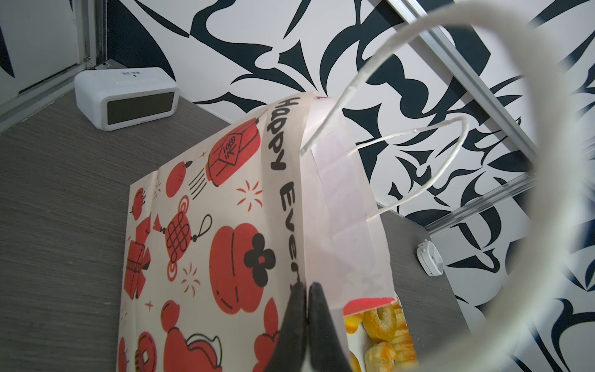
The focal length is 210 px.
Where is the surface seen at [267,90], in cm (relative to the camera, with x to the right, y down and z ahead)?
(-9.2, -20.0, 51.0)

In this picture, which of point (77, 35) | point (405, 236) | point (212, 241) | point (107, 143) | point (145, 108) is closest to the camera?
point (212, 241)

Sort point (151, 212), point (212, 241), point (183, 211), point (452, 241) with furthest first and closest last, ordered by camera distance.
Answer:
point (452, 241) > point (151, 212) > point (183, 211) > point (212, 241)

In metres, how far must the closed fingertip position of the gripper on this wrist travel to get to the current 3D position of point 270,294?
0.016

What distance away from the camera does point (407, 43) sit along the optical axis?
44.7 centimetres

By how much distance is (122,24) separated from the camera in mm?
415

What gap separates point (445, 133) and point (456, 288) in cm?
55.1

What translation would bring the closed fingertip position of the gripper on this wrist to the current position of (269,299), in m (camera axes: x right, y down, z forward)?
(-0.016, 0.003, 0.004)

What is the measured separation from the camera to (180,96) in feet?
1.679

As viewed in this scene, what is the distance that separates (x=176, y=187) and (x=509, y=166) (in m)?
0.932

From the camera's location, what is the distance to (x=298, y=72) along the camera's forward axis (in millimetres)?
485

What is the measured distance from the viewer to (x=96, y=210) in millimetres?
279

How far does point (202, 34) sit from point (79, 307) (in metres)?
0.458

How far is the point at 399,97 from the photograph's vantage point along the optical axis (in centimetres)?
53.1

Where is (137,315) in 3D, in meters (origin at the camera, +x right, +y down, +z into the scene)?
(-0.146, 0.112, 0.180)

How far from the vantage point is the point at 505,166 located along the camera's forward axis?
26.86 inches

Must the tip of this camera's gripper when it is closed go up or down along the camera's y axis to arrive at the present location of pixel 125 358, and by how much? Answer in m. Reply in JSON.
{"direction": "down", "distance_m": 0.103}

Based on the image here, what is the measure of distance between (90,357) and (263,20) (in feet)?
1.729

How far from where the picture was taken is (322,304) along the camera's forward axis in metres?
0.077

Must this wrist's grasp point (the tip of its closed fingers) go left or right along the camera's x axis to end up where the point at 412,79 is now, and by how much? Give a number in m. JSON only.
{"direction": "right", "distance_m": 0.258}

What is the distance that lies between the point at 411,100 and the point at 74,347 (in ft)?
2.289

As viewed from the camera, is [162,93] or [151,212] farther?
[162,93]

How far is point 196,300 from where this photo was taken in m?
0.128

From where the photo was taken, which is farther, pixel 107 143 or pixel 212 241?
pixel 107 143

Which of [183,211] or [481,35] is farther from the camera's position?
[481,35]

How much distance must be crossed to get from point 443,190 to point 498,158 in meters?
0.181

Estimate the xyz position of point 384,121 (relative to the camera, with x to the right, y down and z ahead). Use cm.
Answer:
(22.0, -14.6, 57.7)
